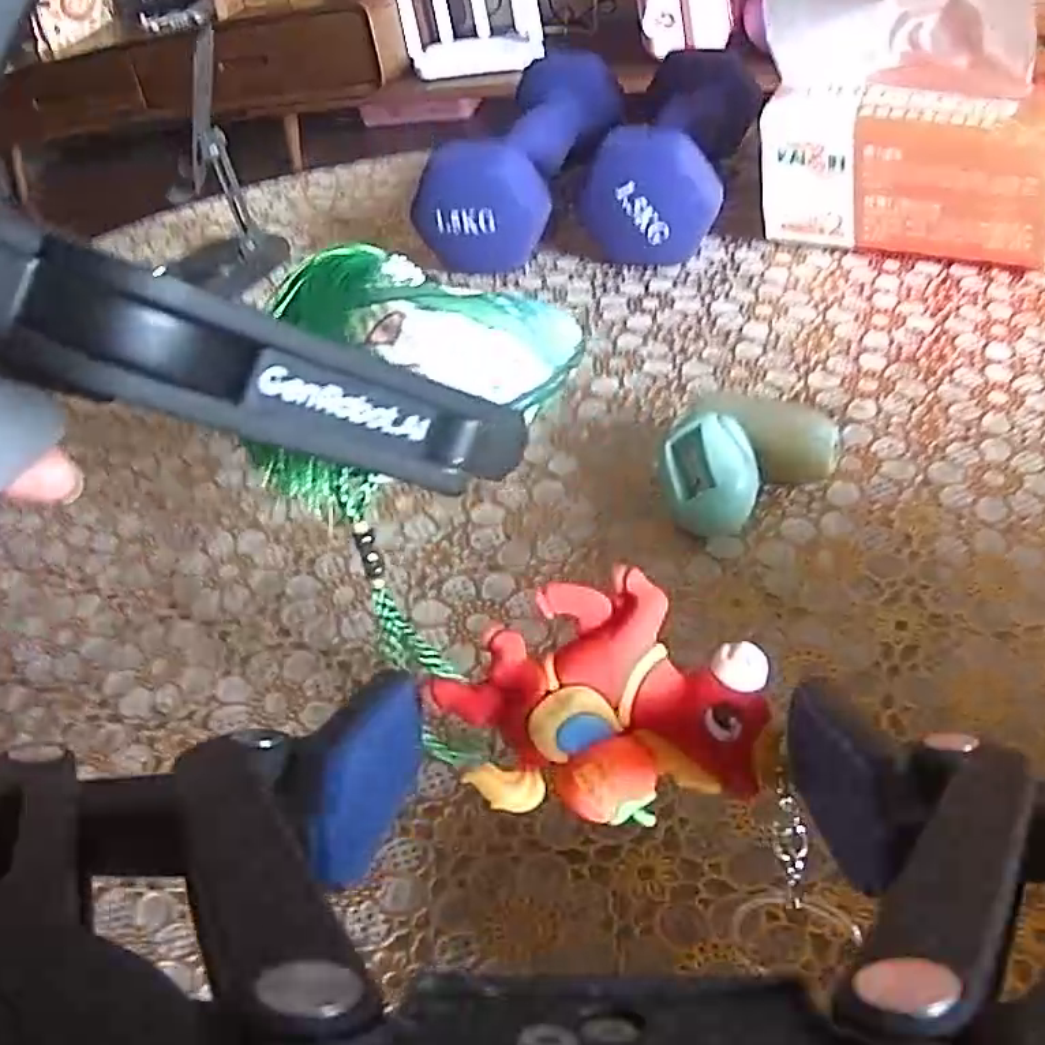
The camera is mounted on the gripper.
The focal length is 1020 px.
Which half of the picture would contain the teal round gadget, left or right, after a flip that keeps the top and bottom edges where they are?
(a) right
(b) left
b

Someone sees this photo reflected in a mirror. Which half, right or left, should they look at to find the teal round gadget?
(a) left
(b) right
a

